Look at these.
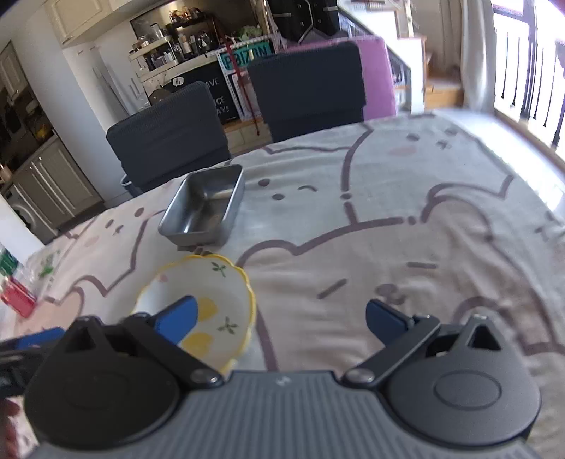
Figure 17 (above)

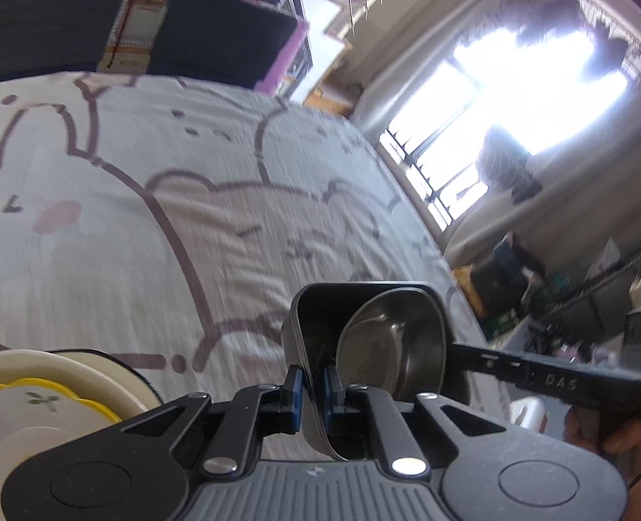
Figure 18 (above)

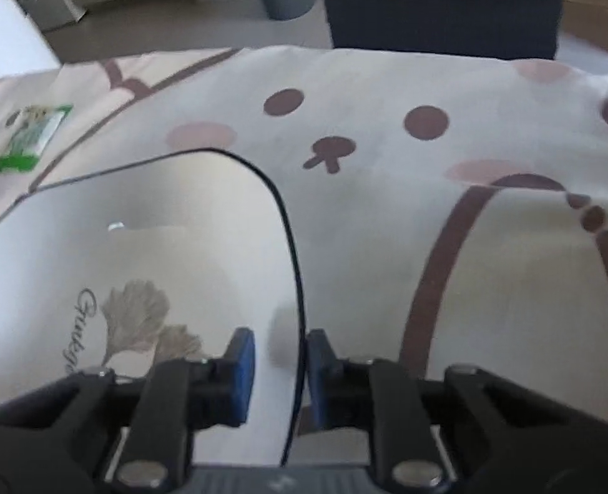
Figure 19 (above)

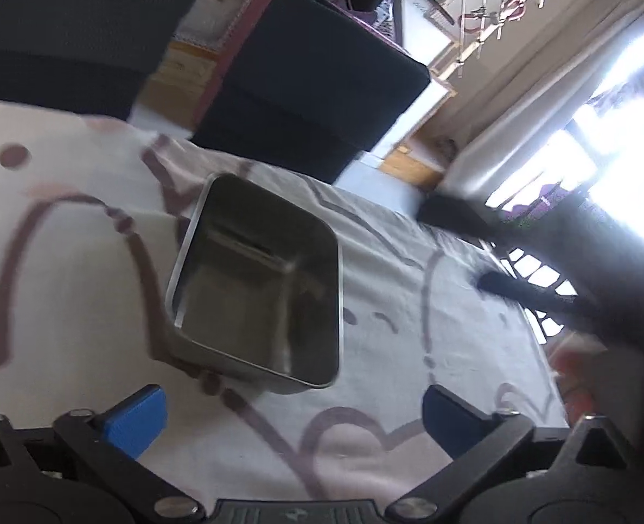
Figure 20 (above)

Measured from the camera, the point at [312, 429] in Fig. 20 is 9.6 inches away.
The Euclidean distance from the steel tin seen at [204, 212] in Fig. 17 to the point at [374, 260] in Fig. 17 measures 10.5 inches.
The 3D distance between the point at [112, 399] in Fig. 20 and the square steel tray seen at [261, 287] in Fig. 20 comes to 5.4 inches.
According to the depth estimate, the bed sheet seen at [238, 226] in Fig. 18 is 13.0 inches from the camera.
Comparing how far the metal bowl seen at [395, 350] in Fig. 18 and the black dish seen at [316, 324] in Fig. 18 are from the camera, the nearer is the black dish.
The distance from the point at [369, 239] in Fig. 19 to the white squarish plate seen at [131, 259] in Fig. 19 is 4.6 inches.
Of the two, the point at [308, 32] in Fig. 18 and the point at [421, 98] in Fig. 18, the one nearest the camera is the point at [308, 32] in Fig. 18.
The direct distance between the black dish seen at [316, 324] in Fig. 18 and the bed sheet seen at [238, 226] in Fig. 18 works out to 7.2 inches.
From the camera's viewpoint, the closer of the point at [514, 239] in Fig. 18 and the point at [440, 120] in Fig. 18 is the point at [514, 239] in Fig. 18.
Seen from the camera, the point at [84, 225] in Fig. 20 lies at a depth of 8.9 inches.
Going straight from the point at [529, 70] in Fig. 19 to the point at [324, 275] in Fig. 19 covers 6.8 inches.
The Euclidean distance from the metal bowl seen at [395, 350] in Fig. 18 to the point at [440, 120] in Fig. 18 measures 111.1 inches.
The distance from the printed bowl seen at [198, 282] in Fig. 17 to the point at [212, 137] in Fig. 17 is 26.9 inches.
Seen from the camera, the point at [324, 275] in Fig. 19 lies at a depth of 8.1 inches.
